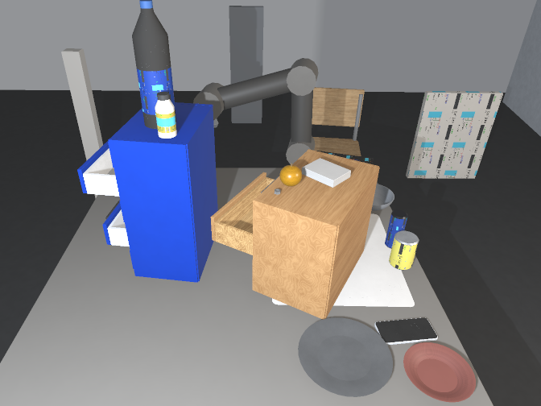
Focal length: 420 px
What's the camera depth reading for the plate at [345, 357]?
1) 42 in
2) 90 in
3) 191 in
4) 20 in
-> 1)
From the camera, how far is pixel [446, 370]?
1) 84 in
2) 42 in
3) 170 in
4) 343 in
-> 2)
Would you say pixel [332, 225] sits under 20 in away from the camera?
1) No
2) Yes
-> 1)
Next: pixel [68, 258] or the bottle at [151, 61], which is closer to the camera?
1) the bottle at [151, 61]
2) pixel [68, 258]
-> 1)
What's the depth of the box at [326, 172] in this frame?
1) 47 in
2) 22 in
-> 1)
farther from camera: pixel [371, 159] than pixel [164, 190]?
1) No
2) Yes
-> 2)
Can you tell how far pixel [209, 247] is from the camera?
1) 20 in
2) 34 in
3) 56 in
4) 92 in
-> 3)
